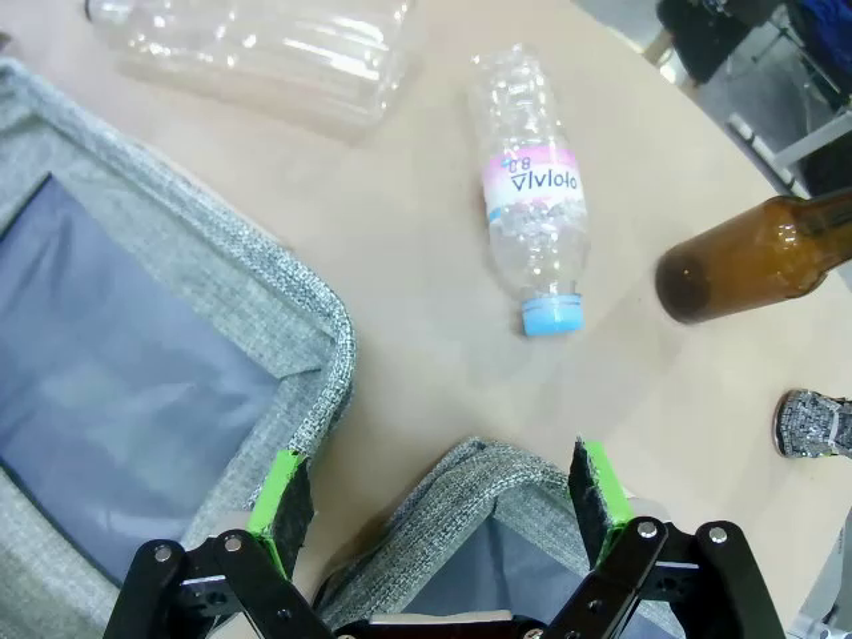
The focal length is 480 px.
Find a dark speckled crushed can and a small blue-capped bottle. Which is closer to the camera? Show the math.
Dark speckled crushed can: at (812, 424), depth ≈ 26.4 cm
Small blue-capped bottle: at (533, 200), depth ≈ 23.2 cm
Comparison: 23.2 < 26.4
Closer: small blue-capped bottle
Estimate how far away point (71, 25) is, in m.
0.255
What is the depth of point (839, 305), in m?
0.325
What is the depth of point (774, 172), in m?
1.431
